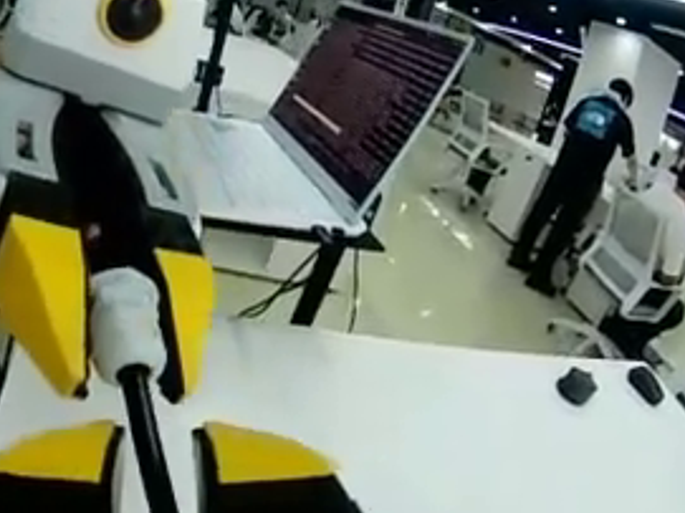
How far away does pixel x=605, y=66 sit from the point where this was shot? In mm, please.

5410

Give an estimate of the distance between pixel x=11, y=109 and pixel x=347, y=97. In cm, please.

57.0

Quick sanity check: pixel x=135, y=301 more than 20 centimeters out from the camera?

no

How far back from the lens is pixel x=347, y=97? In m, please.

0.680

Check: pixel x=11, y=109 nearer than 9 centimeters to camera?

no

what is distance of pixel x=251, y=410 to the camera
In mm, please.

500

